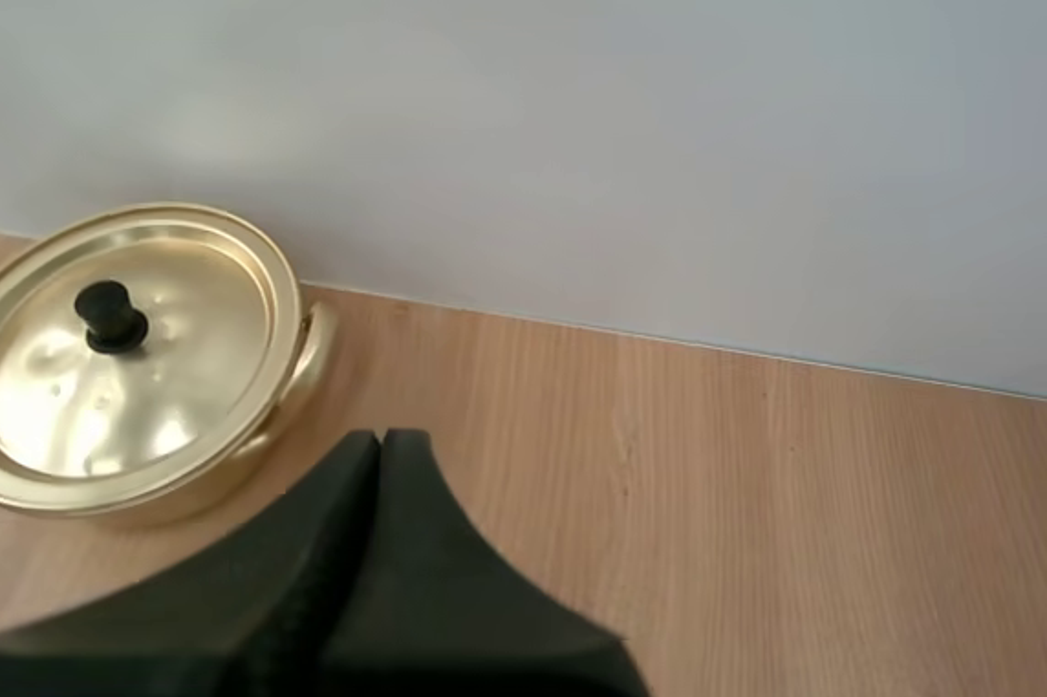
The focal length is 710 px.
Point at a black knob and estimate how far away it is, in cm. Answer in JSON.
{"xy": [118, 324], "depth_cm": 31.6}
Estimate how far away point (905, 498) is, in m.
0.35
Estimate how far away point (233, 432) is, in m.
0.30
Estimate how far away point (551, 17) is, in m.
0.27
